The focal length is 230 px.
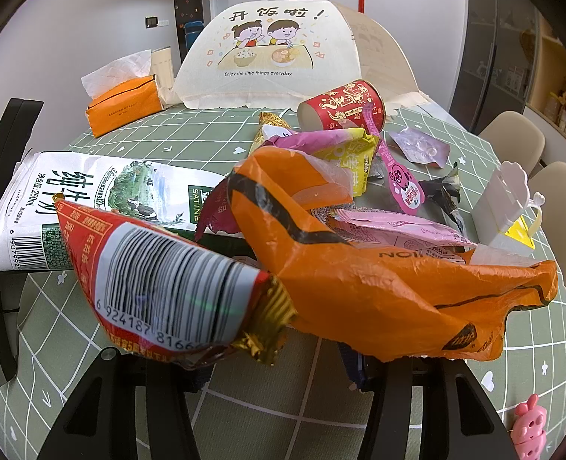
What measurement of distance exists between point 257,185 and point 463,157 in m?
0.358

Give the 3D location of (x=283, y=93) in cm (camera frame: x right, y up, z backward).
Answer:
(0.2, 21.8, -32.2)

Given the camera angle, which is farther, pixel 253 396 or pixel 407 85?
pixel 407 85

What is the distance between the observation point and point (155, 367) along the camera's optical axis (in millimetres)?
59

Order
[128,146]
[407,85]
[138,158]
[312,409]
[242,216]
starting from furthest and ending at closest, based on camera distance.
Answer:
[407,85]
[128,146]
[138,158]
[312,409]
[242,216]

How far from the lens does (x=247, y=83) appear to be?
12.84 inches

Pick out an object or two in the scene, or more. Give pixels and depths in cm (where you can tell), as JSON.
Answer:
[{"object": "orange plastic bag", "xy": [371, 287], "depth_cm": 5.1}, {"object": "pink clip", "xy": [531, 429]}, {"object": "red paper cup", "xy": [345, 104]}, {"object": "white box", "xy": [502, 209]}, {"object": "pink spoon", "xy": [401, 175]}, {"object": "milk bag", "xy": [92, 198]}]

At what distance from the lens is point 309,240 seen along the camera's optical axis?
0.060 m

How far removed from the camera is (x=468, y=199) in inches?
7.60

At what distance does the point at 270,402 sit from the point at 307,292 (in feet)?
0.258

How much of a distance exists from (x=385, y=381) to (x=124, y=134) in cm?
44.7

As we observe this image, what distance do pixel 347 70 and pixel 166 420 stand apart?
0.422 metres

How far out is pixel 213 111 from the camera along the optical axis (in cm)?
32.1

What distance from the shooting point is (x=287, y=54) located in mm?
301

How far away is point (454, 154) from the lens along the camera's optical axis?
0.263 meters

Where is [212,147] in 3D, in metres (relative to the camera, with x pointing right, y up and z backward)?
(-0.079, 0.095, -0.241)

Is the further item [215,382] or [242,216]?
[215,382]

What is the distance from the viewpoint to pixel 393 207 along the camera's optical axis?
0.178 m
